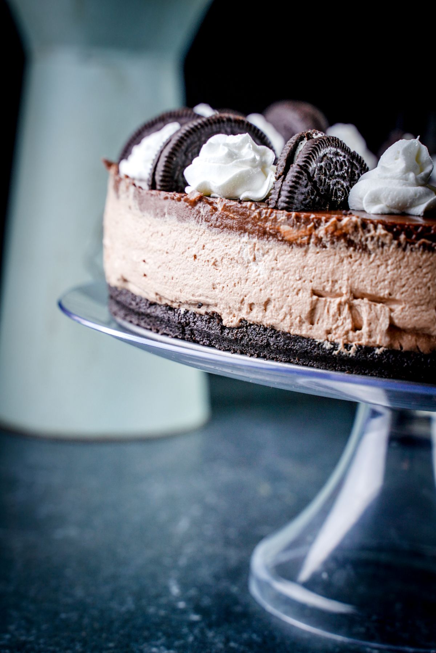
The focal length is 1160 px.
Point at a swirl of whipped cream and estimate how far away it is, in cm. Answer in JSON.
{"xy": [232, 168], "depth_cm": 40.8}
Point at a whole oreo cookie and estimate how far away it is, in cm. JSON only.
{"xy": [192, 147], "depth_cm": 42.9}
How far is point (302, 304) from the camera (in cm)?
39.0
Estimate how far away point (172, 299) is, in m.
0.421
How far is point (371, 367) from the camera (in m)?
0.392
